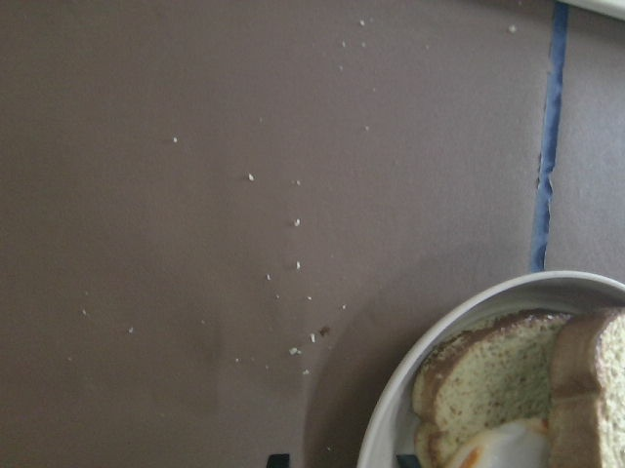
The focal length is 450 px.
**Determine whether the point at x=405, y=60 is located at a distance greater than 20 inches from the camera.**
no

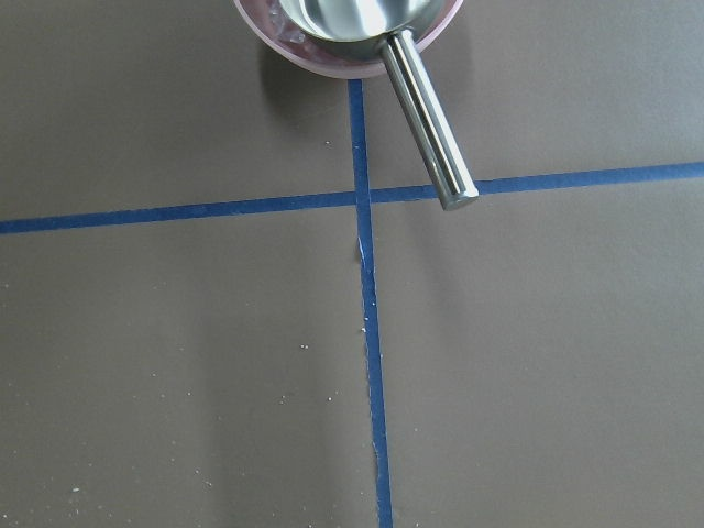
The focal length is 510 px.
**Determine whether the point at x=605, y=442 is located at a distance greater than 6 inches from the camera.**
yes

